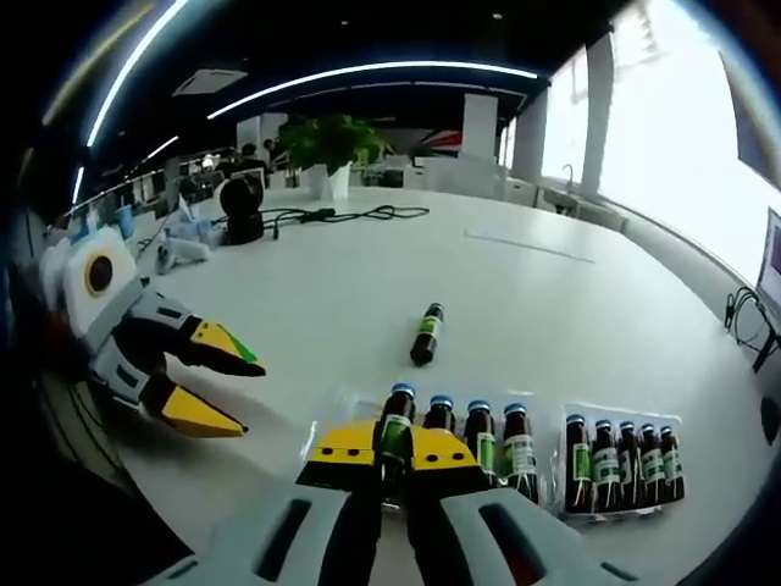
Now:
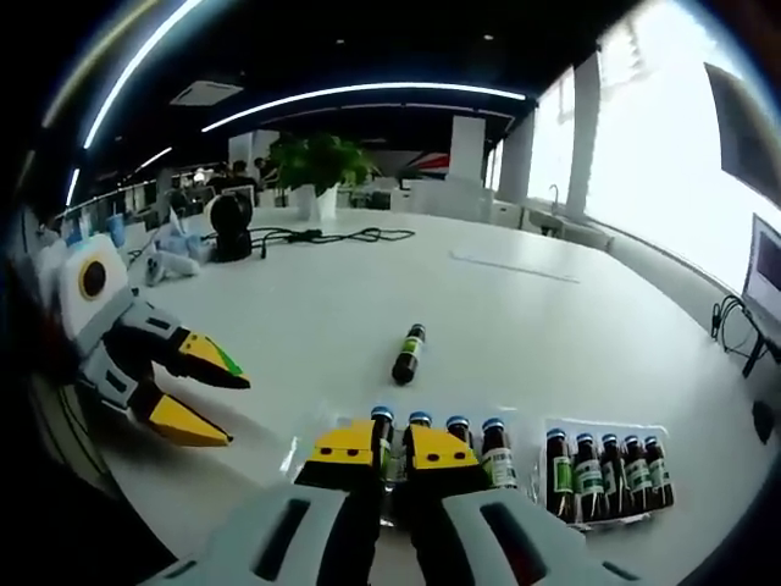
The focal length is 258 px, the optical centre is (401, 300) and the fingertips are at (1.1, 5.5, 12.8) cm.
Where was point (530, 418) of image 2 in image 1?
[548, 403]
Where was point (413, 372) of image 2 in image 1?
[431, 353]
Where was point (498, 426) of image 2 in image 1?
[520, 412]
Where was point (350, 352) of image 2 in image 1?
[367, 332]
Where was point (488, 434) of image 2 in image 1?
[510, 419]
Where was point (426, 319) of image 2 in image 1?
[443, 297]
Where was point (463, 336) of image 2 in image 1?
[481, 315]
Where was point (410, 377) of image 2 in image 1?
[429, 358]
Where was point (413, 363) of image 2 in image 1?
[431, 343]
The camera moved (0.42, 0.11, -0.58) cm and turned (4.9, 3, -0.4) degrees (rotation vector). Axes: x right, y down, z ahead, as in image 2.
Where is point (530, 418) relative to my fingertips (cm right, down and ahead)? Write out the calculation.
Same point in image 1: (548, 403)
Lens distortion: too large to triangulate
Estimated depth: about 16.7 cm
Right of the camera: about 10.0 cm
Down from the camera: about 9.1 cm
Offset = (right, down, depth) - fingertips = (10.0, 9.1, 16.7) - (1.1, 5.5, 12.8) = (8.9, 3.6, 3.9) cm
Between the fingers? no
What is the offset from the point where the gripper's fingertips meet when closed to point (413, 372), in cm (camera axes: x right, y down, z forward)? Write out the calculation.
Same point in image 1: (431, 353)
Lens distortion: small
Corrected for the turn = (431, 353) rotated by (-4.9, -3, 0.4) degrees = (417, 376)
Parallax in x = 417 - 413 = 4 px, too small to triangulate
Estimated depth: about 19.6 cm
Right of the camera: about 0.9 cm
Down from the camera: about 5.7 cm
Offset = (right, down, depth) - fingertips = (0.9, 5.7, 19.6) - (1.1, 5.5, 12.8) = (-0.2, 0.2, 6.8) cm
Between the fingers? no
